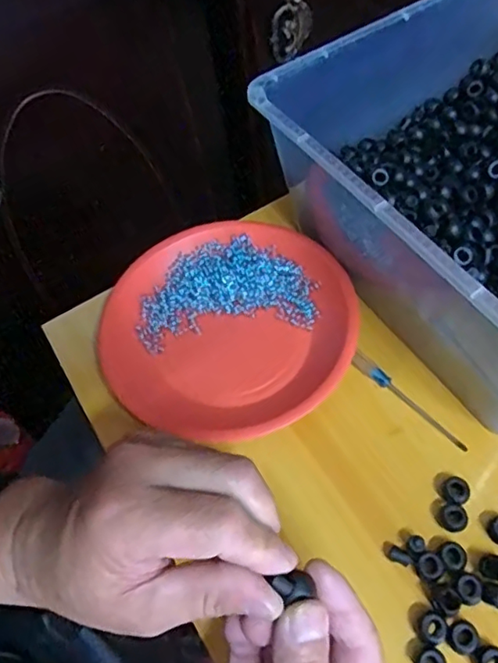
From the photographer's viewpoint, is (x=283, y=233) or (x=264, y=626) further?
(x=283, y=233)

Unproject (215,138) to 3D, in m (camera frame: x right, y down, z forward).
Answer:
(-0.040, -0.228, 0.657)

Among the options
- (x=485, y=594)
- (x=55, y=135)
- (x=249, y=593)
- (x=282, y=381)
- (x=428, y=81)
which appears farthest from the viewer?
(x=55, y=135)

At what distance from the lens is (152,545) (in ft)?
0.730

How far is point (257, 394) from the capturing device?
0.427 meters

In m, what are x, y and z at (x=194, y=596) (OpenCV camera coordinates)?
(-0.023, 0.111, 0.239)

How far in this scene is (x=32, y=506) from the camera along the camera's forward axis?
280mm

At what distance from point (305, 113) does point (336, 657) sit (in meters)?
0.365

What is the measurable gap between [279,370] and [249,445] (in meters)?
0.071

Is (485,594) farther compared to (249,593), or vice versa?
(485,594)

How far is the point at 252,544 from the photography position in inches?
8.99

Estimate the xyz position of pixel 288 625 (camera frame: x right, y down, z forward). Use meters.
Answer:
(0.017, 0.127, 0.244)

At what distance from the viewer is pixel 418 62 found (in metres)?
0.453

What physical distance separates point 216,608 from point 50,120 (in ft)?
1.543

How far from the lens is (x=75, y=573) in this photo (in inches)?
9.22

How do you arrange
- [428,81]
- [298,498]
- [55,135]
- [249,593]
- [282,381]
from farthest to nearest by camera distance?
[55,135] → [428,81] → [282,381] → [298,498] → [249,593]

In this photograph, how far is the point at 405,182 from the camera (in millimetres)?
448

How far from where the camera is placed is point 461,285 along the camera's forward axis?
0.953ft

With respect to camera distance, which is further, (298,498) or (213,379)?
(213,379)

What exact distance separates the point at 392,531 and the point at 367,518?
1.8 centimetres

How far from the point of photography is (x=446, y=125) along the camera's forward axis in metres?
0.483

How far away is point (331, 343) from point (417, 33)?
0.256 m

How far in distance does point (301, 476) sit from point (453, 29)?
0.376m
